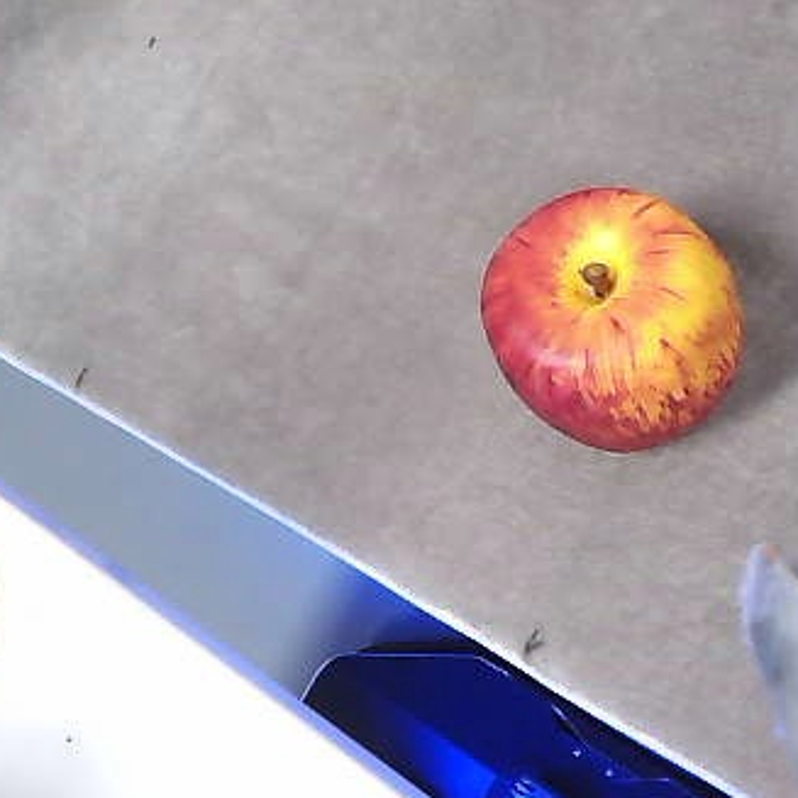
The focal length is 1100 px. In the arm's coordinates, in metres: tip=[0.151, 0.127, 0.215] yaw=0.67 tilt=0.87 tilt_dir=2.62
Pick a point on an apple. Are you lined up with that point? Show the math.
Apple: pixel (613, 318)
Going straight down, the gripper lands at: (665, 742)
Error right in the image ≈ 0.008 m, ignoring height (the point only appears left of the landing spot because of the viewpoint)
Error up in the image ≈ 0.099 m
Image right, in the arm's axes = (cos(yaw), sin(yaw)) = (cos(0.67), sin(0.67)) = (0.784, 0.621)
Image up, in the arm's axes = (-sin(yaw), cos(yaw)) = (-0.621, 0.784)
Move = error right × image right + error up × image up = 0.008 × (0.784, 0.621) + 0.099 × (-0.621, 0.784) = (-0.055, 0.083) m
Target = tip + move = (0.151, 0.127) + (-0.055, 0.083) = (0.096, 0.210) m
Length of the move = √((-0.055)² + 0.083²) = 0.100 m
Lined up (within 0.02 m)? 0.100 ≥ 0.02, so no
